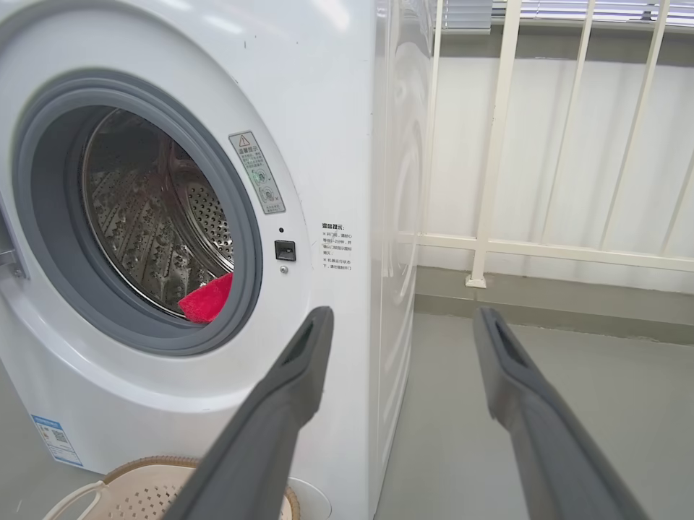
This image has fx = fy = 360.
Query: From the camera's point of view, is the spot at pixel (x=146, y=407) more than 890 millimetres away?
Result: nope
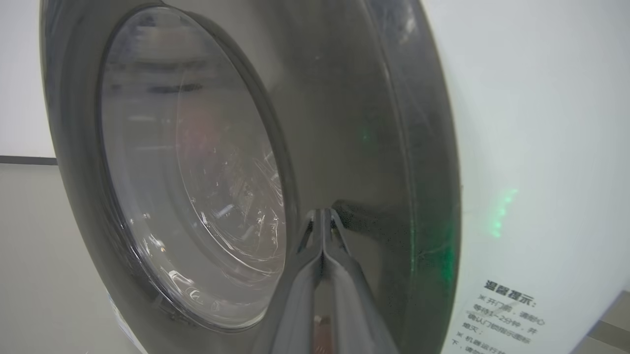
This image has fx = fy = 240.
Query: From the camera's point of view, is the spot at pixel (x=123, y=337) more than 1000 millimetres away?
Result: nope
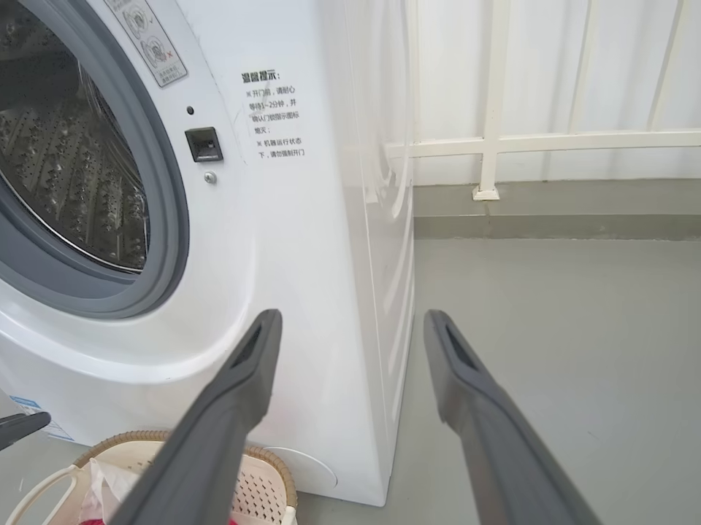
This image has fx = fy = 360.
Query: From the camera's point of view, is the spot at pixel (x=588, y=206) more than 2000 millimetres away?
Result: nope
